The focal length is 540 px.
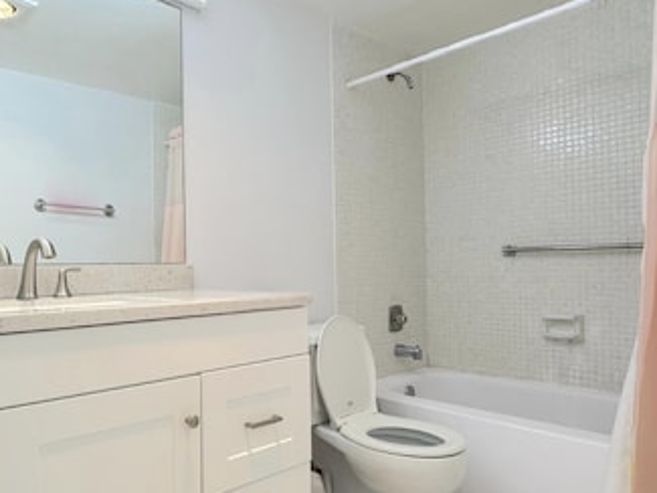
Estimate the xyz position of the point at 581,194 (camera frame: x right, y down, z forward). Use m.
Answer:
(1.07, -0.22, 2.73)

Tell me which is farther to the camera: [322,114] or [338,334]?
[322,114]

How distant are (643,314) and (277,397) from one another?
109cm

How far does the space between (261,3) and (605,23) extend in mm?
1505

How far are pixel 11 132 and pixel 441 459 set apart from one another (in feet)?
5.40

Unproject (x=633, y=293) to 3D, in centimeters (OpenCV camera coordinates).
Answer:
(122, 21, 260)

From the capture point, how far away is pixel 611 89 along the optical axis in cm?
268

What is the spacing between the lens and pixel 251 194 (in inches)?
84.6

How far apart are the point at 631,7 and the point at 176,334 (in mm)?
2459

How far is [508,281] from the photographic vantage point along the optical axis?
9.51 feet

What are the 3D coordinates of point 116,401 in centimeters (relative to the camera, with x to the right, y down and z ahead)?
(-43, 32, 103)

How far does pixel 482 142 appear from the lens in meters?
2.98

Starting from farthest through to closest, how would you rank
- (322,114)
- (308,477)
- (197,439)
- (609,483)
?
(322,114), (609,483), (308,477), (197,439)

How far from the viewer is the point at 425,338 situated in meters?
3.06

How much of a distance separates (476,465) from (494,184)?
4.56ft

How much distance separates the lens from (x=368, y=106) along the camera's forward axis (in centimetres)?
278

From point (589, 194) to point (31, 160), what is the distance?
2338 millimetres

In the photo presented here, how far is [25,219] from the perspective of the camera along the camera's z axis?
1.46m

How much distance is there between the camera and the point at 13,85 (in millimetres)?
1477

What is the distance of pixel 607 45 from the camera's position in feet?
8.82

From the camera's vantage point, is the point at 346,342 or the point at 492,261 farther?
the point at 492,261

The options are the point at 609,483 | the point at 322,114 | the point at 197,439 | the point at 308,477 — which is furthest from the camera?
the point at 322,114

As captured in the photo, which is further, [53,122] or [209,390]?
[53,122]
